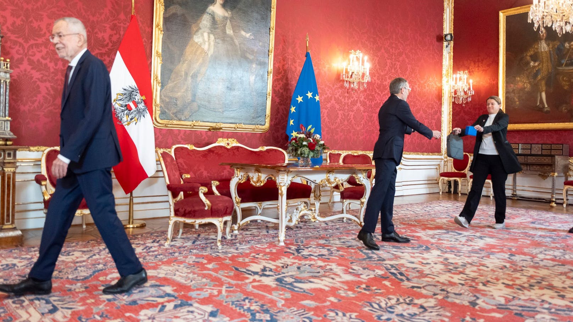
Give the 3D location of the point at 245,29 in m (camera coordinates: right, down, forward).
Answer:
(-0.61, -1.94, 6.34)

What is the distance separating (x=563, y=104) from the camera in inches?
320

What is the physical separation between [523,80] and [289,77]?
5015 millimetres

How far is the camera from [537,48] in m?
8.49

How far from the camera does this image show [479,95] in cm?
947

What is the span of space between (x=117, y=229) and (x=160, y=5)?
12.8ft

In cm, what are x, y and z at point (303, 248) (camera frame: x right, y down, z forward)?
(16, 80, 393)

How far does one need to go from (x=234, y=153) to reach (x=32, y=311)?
3814 millimetres

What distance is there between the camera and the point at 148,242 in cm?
409

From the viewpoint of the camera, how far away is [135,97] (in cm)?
486

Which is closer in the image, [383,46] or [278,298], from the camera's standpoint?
[278,298]

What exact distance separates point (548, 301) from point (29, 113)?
506cm

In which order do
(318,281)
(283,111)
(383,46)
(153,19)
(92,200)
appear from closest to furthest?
(92,200) → (318,281) → (153,19) → (283,111) → (383,46)

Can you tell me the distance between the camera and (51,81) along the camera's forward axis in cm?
487

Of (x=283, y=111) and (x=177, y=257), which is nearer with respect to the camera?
(x=177, y=257)

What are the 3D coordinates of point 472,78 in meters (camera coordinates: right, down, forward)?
(4.14, -1.83, 9.63)

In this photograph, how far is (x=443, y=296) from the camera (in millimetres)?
2623

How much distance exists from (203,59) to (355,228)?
10.1 ft

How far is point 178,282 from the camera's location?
2826 millimetres

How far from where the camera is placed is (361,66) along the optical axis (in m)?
7.87

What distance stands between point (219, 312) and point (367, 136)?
21.2 feet

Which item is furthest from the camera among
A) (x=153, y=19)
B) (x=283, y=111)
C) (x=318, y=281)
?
(x=283, y=111)

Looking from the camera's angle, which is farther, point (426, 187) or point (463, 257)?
point (426, 187)
